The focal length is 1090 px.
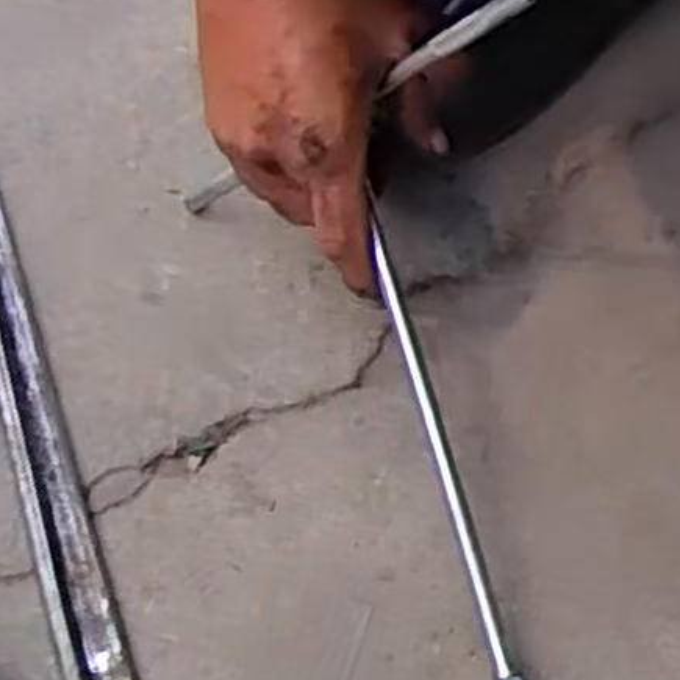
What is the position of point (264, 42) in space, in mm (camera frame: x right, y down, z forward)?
(-28, -112, 429)

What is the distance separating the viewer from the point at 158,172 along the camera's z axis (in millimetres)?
549

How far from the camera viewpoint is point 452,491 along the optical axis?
0.44 m

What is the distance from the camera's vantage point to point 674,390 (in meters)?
0.49

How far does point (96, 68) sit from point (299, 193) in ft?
0.56

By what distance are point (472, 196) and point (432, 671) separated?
226mm

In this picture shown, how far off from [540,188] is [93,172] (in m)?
0.22

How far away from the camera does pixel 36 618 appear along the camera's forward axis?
1.487 feet

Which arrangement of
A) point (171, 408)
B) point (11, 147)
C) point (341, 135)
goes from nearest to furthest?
1. point (341, 135)
2. point (171, 408)
3. point (11, 147)

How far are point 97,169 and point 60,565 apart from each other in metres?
0.20

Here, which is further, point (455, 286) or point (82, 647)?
point (455, 286)

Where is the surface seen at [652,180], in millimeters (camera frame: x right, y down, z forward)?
(153, -78, 536)

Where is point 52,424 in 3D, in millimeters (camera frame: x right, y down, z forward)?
(-124, 37, 479)

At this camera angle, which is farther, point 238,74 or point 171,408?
point 171,408

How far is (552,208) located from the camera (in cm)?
53.1

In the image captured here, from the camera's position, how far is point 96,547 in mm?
462

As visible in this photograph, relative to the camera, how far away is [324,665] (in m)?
0.45

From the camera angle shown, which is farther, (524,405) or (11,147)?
(11,147)

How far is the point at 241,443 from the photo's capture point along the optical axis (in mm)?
488

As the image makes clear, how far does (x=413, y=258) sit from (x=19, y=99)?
21.4 cm

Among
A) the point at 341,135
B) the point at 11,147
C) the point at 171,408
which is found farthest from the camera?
the point at 11,147

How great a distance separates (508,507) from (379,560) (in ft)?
0.20

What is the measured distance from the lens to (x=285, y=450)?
484mm
